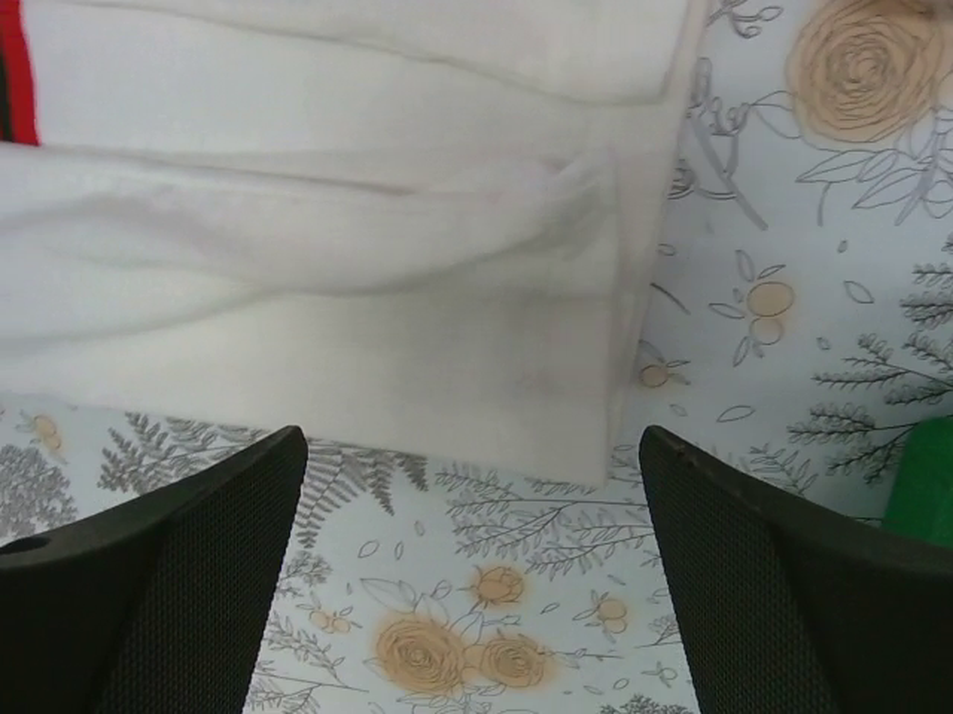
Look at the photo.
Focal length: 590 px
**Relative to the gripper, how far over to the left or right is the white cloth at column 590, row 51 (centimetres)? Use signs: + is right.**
3.3

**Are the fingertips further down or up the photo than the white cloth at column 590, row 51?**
down

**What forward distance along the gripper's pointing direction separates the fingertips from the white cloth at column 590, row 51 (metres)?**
0.094

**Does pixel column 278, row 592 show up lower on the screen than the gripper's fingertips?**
yes

